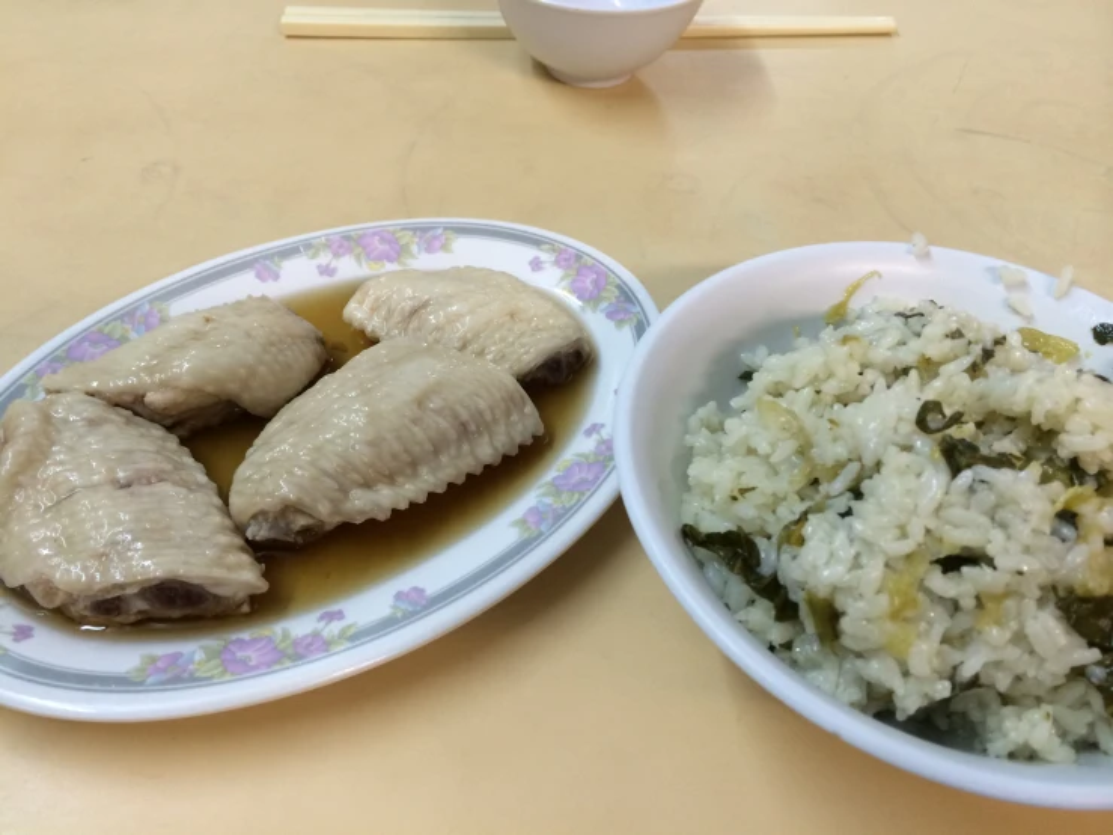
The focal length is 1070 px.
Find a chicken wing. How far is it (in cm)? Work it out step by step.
Location: (377, 440)
Opposite edges: (229, 504), (515, 383)
Size in the image = sqrt((515 - 229)**2 + (504 - 383)**2) = 311 px
True size ~ 8.2 cm
Depth = focal length * true size / size in the image = 1070 * 8.2 / 311 = 28.2 cm
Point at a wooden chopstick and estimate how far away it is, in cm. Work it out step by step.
Location: (496, 24)
Opposite edges: (279, 24), (893, 29)
Size in the image = sqrt((893 - 279)**2 + (29 - 24)**2) = 614 px
True size ~ 26.1 cm
Depth = focal length * true size / size in the image = 1070 * 26.1 / 614 = 45.5 cm
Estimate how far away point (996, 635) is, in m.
0.19
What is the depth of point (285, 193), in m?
0.38
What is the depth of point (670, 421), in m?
0.24
